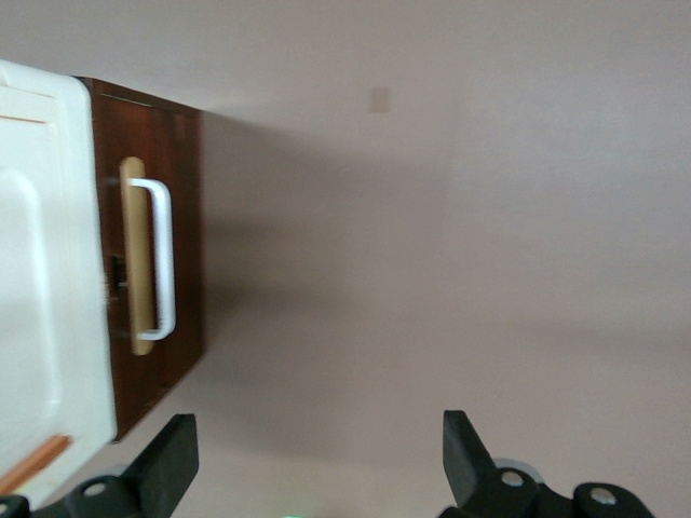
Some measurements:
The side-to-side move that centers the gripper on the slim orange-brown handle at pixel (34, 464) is 23cm to the left.
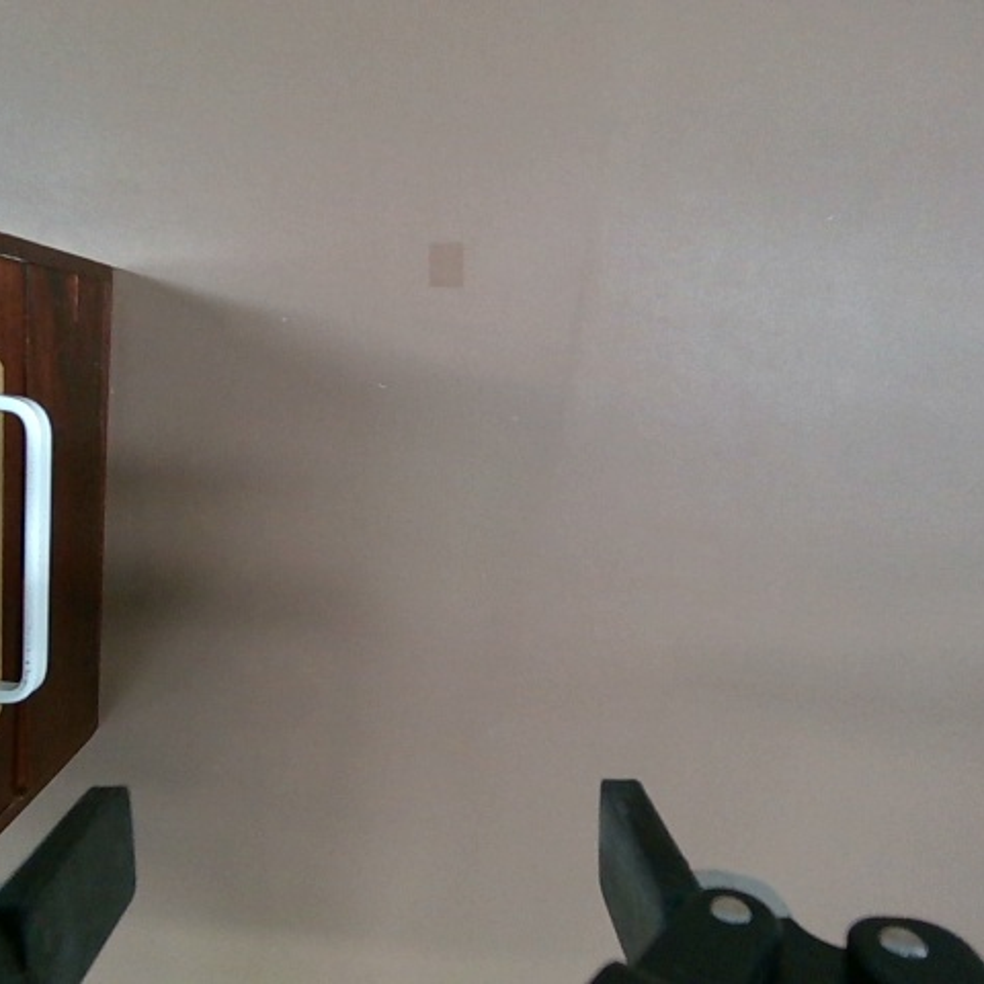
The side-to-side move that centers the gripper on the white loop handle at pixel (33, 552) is 19cm to the left.
